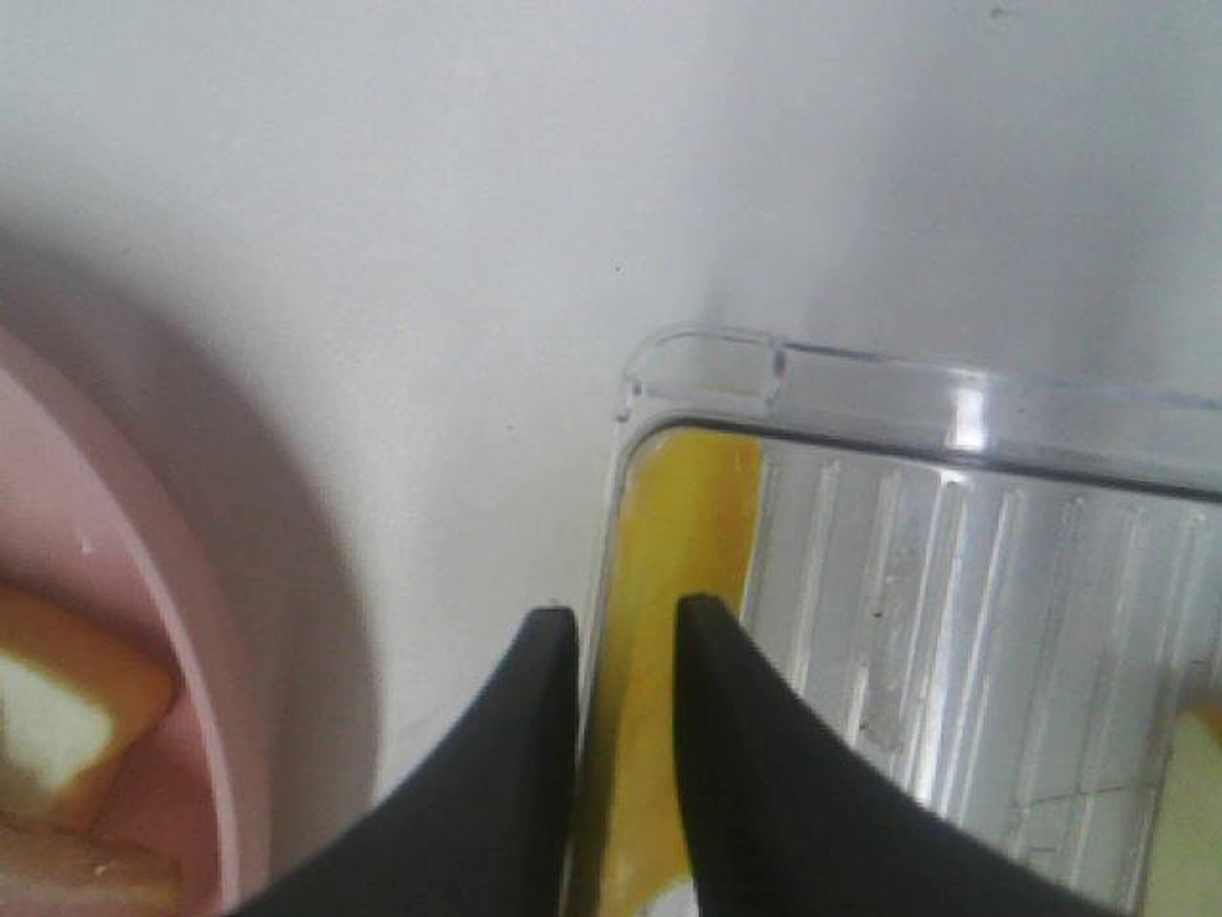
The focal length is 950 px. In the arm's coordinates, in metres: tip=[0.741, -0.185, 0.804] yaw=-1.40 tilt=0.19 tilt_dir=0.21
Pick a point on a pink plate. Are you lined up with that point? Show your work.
Pink plate: pixel (96, 539)
Where the gripper would land: (606, 533)
Gap right in the picture ~ -0.094 m
Gap up in the picture ~ -0.001 m
Picture right, in the arm's axes = (cos(yaw), sin(yaw)) = (cos(-1.40), sin(-1.40)) = (0.170, -0.985)
Picture up, in the arm's axes = (-sin(yaw), cos(yaw)) = (0.985, 0.170)
Move = gap right * picture right + gap up * picture up = -0.094 * (0.170, -0.985) + (-0.001) * (0.985, 0.170) = (-0.017, 0.092) m
Goal = tip + move = (0.741, -0.185) + (-0.017, 0.092) = (0.724, -0.093) m
Length of the move = sqrt((-0.017)**2 + 0.092**2) = 0.094 m
Lined up (within 0.02 m)? 0.094 >= 0.02, so no
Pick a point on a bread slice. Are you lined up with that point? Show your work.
Bread slice: pixel (83, 696)
Where the gripper would land: (606, 533)
Gap right in the picture ~ -0.087 m
Gap up in the picture ~ -0.022 m
Picture right, in the arm's axes = (cos(yaw), sin(yaw)) = (cos(-1.40), sin(-1.40)) = (0.170, -0.985)
Picture up, in the arm's axes = (-sin(yaw), cos(yaw)) = (0.985, 0.170)
Move = gap right * picture right + gap up * picture up = -0.087 * (0.170, -0.985) + (-0.022) * (0.985, 0.170) = (-0.036, 0.082) m
Goal = tip + move = (0.741, -0.185) + (-0.036, 0.082) = (0.705, -0.103) m
Length of the move = sqrt((-0.036)**2 + 0.082**2) = 0.090 m
Lined up (within 0.02 m)? 0.090 >= 0.02, so no
